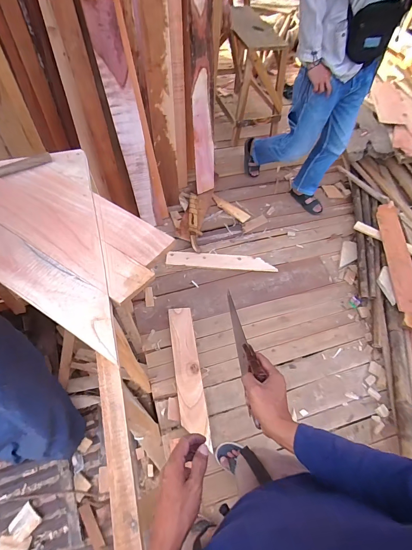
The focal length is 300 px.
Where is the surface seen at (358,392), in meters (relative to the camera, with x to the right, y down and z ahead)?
(0.709, 0.544, 1.382)

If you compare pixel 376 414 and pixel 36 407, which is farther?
pixel 376 414

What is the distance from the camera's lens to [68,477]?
59.68 inches

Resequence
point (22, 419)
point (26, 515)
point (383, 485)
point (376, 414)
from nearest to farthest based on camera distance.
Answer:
1. point (383, 485)
2. point (22, 419)
3. point (376, 414)
4. point (26, 515)

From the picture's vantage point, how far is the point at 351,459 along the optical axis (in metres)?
0.391

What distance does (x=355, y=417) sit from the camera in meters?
1.316

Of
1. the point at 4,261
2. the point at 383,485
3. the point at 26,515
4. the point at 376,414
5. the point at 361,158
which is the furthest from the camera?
the point at 361,158

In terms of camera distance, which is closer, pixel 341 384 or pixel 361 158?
pixel 341 384

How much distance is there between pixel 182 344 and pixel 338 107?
1410 mm

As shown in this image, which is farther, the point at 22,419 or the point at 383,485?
the point at 22,419

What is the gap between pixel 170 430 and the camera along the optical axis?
126.4 cm

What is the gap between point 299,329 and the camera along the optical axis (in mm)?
1555

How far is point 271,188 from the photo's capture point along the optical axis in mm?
2085

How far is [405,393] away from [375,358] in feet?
0.613

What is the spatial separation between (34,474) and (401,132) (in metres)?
3.067

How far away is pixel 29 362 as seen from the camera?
1.097 m

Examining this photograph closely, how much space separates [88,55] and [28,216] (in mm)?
811

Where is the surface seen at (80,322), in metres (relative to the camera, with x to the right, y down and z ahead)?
(-0.292, 0.111, 0.694)

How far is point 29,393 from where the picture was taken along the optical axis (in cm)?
106.4

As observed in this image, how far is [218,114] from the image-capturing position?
7.519 feet

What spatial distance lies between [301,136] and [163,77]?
2.355ft

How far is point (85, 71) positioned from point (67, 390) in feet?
4.983

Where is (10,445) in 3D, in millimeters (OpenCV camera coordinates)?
(-1012, 884, 1542)
